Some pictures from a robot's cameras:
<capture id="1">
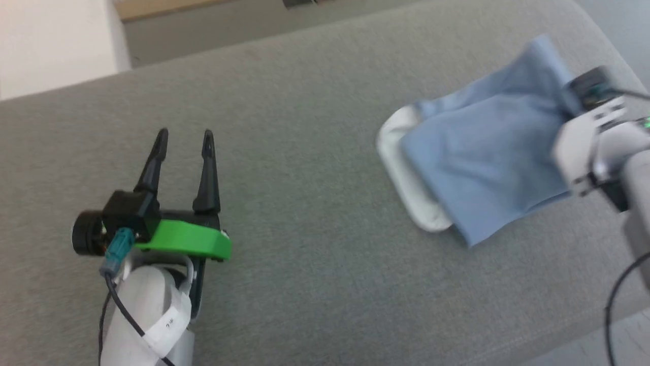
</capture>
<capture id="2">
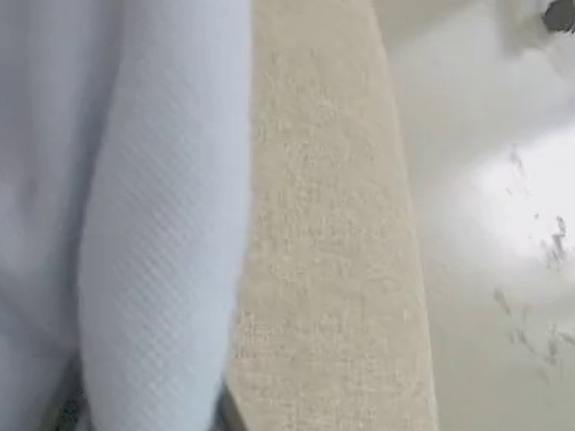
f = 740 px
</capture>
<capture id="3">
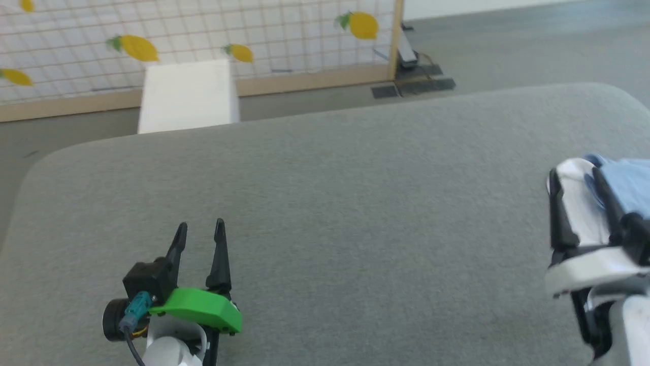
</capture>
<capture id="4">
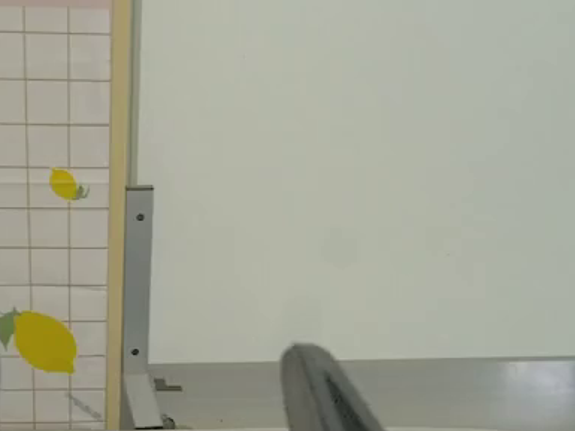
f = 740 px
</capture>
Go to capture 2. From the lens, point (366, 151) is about 34.4cm away.
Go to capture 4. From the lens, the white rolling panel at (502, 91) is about 117.0cm away.
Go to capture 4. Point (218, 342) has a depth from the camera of 115.9cm.
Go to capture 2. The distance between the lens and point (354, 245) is 31.4cm.
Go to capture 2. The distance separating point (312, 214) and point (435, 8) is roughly 93.5cm.
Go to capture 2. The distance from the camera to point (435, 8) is 117.0cm.
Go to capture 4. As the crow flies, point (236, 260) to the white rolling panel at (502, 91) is 44.4cm.
